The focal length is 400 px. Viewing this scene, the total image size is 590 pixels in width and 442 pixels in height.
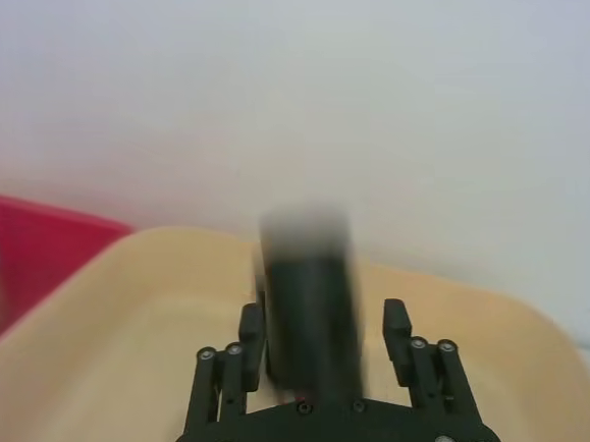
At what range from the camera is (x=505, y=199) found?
1.133 feet

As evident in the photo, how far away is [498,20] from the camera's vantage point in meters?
0.288

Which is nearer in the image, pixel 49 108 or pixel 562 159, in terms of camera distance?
pixel 562 159

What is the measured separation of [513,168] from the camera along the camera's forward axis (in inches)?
13.10

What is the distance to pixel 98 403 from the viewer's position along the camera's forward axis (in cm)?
28.5

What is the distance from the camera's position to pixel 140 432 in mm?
271

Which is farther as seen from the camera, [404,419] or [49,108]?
[49,108]

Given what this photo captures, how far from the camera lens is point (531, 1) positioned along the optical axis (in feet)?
0.916

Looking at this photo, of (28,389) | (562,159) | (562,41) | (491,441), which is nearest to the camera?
(491,441)

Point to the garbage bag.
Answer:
(306, 277)

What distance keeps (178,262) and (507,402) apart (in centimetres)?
30.4

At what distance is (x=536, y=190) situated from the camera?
0.337 meters

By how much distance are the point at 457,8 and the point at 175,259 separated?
303 mm

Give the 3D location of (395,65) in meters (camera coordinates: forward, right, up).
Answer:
(0.316, 0.080, 0.123)

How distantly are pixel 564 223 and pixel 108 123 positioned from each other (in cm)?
42.9

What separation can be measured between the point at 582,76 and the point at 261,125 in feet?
0.835

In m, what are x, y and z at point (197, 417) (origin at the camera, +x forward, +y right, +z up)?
(0.119, -0.029, -0.058)

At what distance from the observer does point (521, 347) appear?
0.325 m
